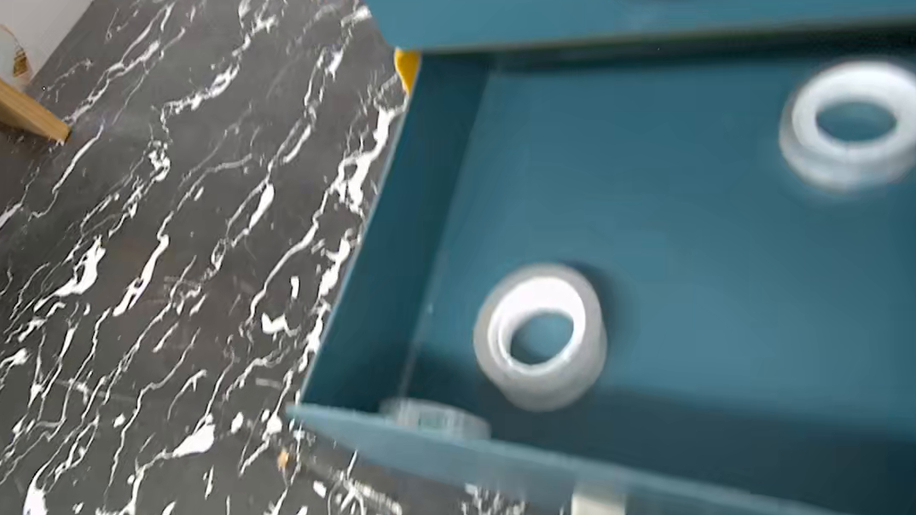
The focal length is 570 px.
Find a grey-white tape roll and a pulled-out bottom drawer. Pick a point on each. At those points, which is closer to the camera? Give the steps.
Grey-white tape roll: pixel (544, 289), depth ≈ 22.2 cm
Pulled-out bottom drawer: pixel (834, 410), depth ≈ 18.0 cm
Comparison: 18.0 < 22.2
Closer to the camera: pulled-out bottom drawer
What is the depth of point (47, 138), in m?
0.457
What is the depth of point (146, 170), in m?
0.385
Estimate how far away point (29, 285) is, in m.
0.379
